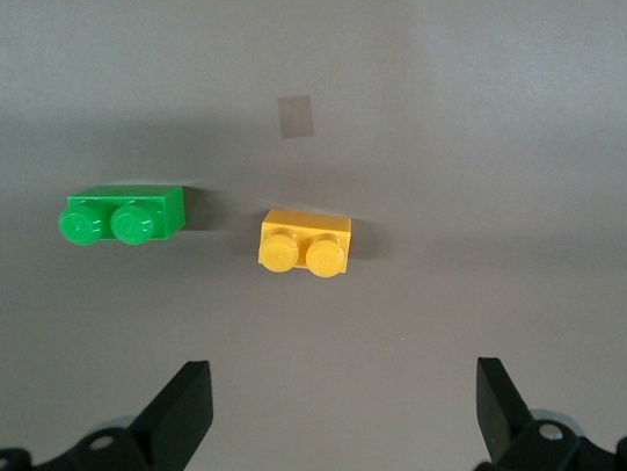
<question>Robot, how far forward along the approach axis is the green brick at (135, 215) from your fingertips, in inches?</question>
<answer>4.8</answer>
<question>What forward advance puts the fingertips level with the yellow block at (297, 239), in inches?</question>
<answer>5.8</answer>
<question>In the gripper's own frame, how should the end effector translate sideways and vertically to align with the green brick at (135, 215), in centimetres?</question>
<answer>left 14.1; up 4.1</answer>
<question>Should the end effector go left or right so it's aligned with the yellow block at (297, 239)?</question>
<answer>left</answer>
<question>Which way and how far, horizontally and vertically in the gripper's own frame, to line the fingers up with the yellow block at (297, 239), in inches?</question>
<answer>left 1.7; up 0.8</answer>
